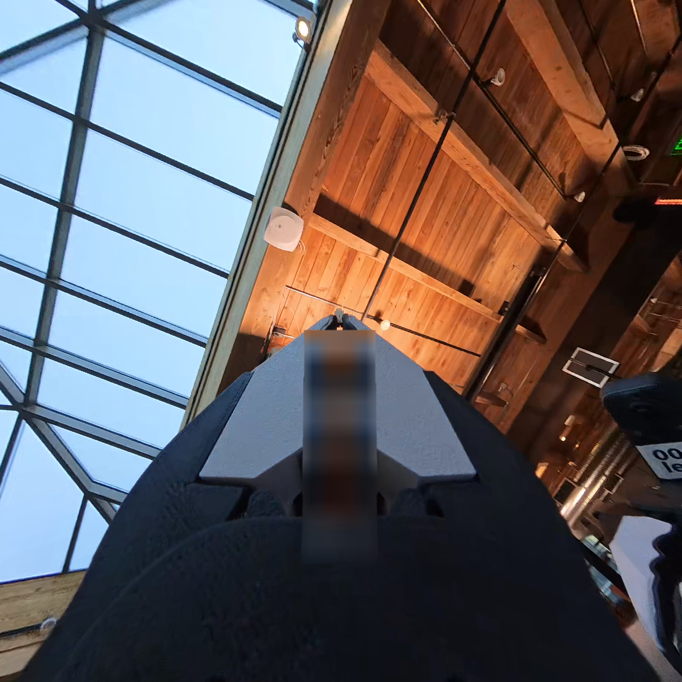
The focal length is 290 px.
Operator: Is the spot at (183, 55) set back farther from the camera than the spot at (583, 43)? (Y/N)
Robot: N
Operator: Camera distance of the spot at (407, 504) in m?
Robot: around 0.06 m
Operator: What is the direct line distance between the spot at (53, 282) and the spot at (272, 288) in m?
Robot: around 2.64 m
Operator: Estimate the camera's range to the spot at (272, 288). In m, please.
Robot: around 2.23 m
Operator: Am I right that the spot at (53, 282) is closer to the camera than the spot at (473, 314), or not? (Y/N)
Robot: Y
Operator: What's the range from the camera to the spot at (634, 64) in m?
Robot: around 3.60 m
